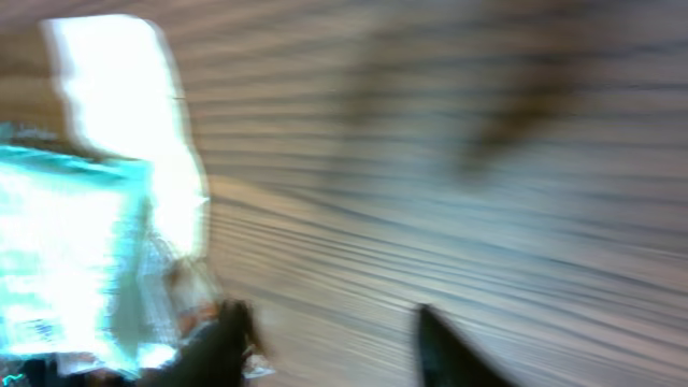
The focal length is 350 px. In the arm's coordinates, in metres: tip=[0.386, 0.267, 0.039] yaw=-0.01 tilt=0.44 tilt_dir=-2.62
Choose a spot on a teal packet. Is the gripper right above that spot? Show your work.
Teal packet: pixel (75, 209)
Going straight down, the gripper lands at: (386, 221)
Gap right in the image ≈ -0.118 m
Gap up in the image ≈ -0.004 m
Image right, in the arm's axes = (cos(yaw), sin(yaw)) = (cos(-0.01), sin(-0.01)) = (1.000, -0.010)
Image up, in the arm's axes = (-sin(yaw), cos(yaw)) = (0.010, 1.000)
Move = gap right · image right + gap up · image up = -0.118 · (1.000, -0.010) + (-0.004) · (0.010, 1.000) = (-0.118, -0.003) m
Goal = tip + move = (0.386, 0.267) + (-0.118, -0.003) = (0.268, 0.264) m
Distance to move = √((-0.118)² + (-0.003)²) = 0.118 m
Lined up (within 0.02 m)? 0.118 ≥ 0.02, so no
